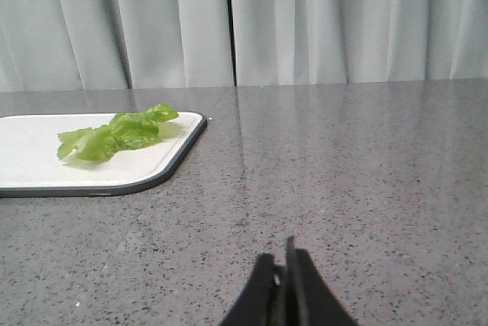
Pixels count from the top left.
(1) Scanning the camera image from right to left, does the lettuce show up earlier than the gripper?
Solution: no
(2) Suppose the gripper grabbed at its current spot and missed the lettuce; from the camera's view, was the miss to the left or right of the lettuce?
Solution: right
